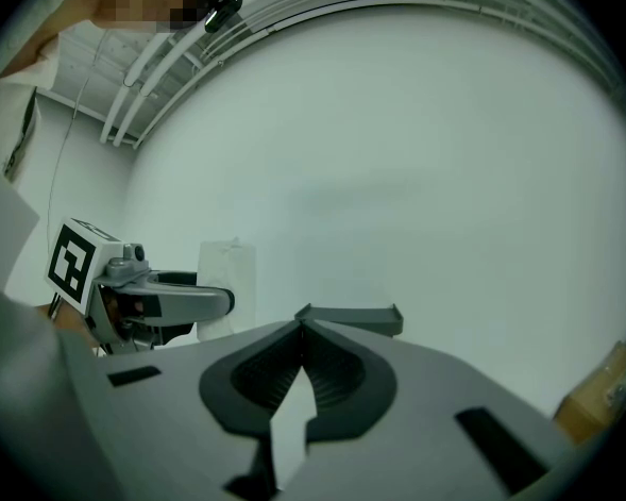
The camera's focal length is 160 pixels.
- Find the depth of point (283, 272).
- Roughly 34.7 centimetres.
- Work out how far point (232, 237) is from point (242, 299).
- Roughly 30.8 centimetres.
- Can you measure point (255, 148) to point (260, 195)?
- Roughly 16.4 centimetres.
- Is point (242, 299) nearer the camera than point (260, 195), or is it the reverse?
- Point (242, 299).
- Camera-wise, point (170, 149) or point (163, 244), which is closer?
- Point (163, 244).
